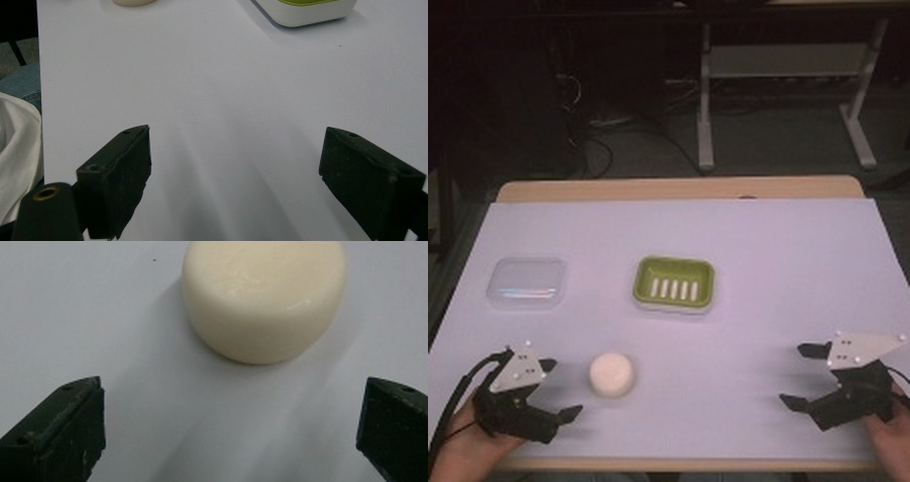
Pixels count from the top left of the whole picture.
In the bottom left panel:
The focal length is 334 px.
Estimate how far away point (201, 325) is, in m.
0.14
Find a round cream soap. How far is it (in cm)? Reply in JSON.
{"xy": [266, 281], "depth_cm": 12.1}
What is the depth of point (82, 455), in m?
0.08
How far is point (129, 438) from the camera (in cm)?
13.8
